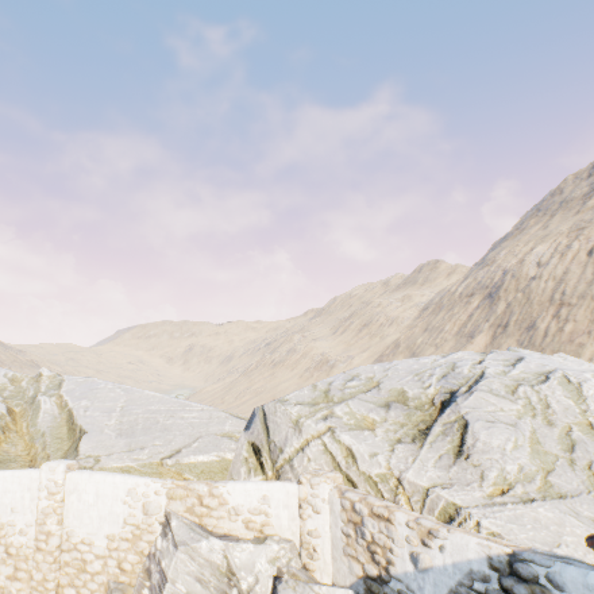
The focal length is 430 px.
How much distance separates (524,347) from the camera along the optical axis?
41428mm

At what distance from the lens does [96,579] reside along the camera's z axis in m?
9.04

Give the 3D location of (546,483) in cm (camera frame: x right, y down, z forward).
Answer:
(447, 344, 840)

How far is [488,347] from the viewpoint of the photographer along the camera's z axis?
4583cm

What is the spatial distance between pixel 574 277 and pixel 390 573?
46329 mm

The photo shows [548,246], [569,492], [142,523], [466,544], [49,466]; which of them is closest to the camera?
[466,544]

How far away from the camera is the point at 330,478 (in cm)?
833

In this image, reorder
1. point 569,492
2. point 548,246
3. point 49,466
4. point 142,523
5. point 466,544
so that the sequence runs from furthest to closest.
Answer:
1. point 548,246
2. point 49,466
3. point 142,523
4. point 569,492
5. point 466,544

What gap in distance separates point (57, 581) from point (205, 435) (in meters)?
5.46

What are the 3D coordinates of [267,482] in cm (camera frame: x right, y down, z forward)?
(-64, 383, 878)

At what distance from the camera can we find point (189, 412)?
15.3m

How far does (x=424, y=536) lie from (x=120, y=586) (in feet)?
22.0

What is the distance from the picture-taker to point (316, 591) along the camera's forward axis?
7110 millimetres

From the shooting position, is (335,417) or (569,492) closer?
(569,492)

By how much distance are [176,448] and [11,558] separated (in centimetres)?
485

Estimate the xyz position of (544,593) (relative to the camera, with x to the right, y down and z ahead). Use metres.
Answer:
(2.64, 3.23, 4.98)

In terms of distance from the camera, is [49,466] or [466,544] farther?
[49,466]

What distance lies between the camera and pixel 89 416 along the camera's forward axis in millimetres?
15751

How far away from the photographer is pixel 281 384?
72.6 m

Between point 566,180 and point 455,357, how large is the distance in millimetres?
78188

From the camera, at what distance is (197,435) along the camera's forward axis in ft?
44.8

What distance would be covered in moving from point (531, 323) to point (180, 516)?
140 feet
